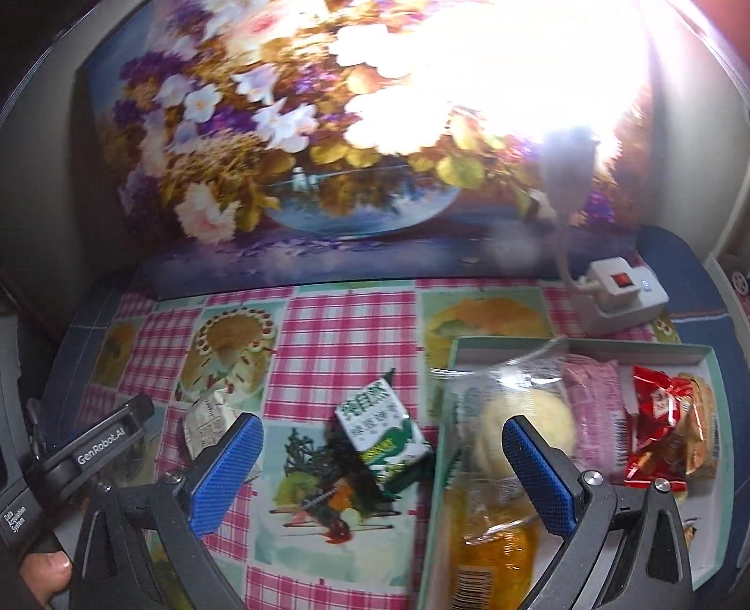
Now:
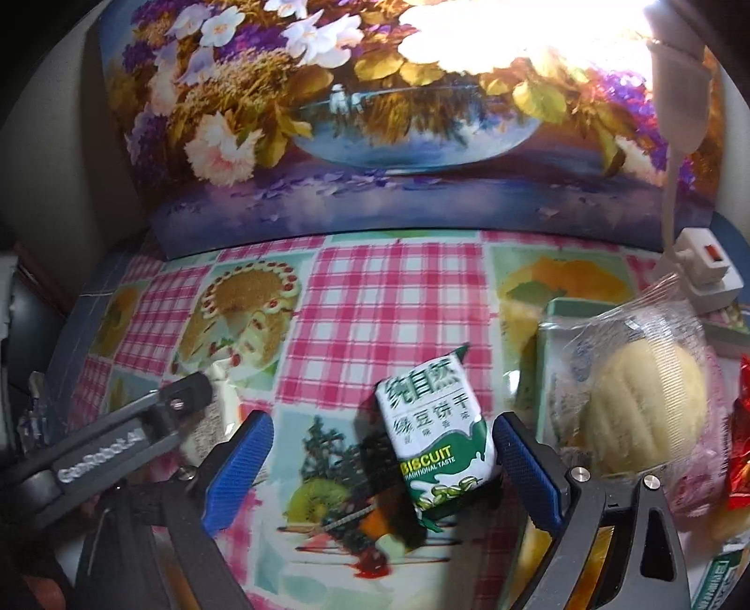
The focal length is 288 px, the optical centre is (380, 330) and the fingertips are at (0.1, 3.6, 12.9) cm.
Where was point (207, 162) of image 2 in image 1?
[195, 223]
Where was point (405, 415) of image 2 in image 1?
[357, 423]
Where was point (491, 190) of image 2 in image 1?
[422, 248]
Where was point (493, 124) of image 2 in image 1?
[421, 195]
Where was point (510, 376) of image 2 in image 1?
[430, 393]
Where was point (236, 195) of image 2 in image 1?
[220, 252]
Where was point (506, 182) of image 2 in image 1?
[434, 241]
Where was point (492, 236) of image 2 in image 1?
[425, 283]
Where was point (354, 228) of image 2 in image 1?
[316, 281]
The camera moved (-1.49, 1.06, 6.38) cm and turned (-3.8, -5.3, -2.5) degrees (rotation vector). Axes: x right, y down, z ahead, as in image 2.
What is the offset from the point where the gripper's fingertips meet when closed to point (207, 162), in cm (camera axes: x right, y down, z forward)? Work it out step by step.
Match in image 1: (195, 223)
Lens distortion: too large to triangulate
Depth ~ 18.9 cm
Right of the camera ~ -15.3 cm
Down from the camera ~ -14.9 cm
From the fingertips = (right, down, depth) - fingertips = (-15.3, -14.9, 18.9) - (0.1, 3.6, 12.9) = (-15.4, -18.5, 6.0) cm
Between the fingers? no
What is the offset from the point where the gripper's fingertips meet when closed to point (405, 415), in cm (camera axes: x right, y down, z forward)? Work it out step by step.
Match in image 1: (357, 423)
Lens distortion: too large to triangulate
Depth ~ 12.0 cm
Right of the camera ~ 1.1 cm
Down from the camera ~ 3.7 cm
From the fingertips = (right, down, depth) - fingertips = (1.1, 3.7, 12.0) - (0.1, 3.6, 12.9) = (1.0, 0.1, -0.9) cm
Between the fingers? yes
